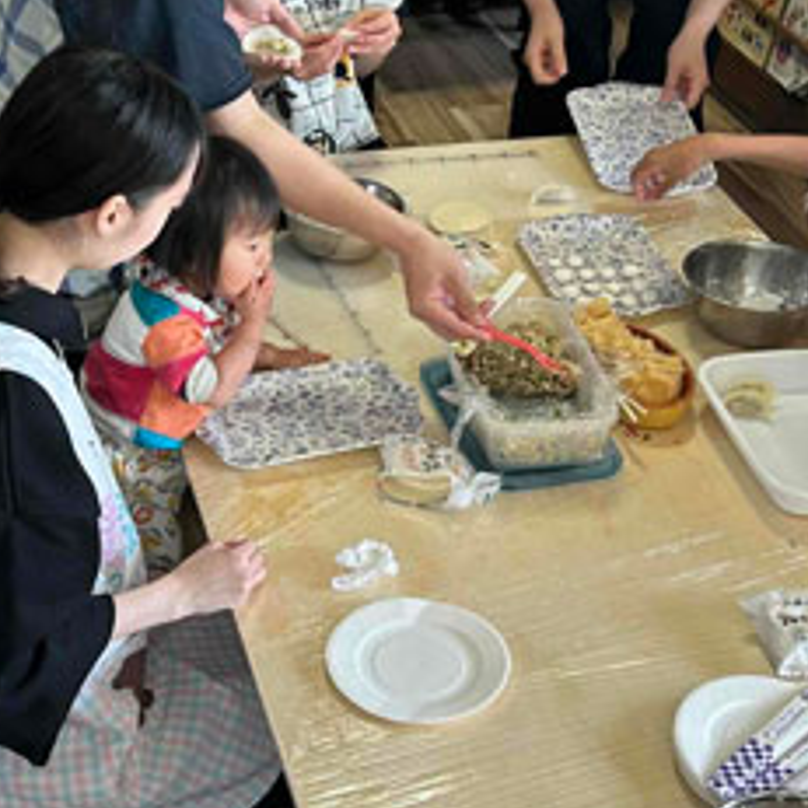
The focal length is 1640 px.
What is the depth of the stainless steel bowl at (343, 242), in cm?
207.2
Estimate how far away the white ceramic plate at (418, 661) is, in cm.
150.7
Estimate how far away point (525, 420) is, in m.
1.726
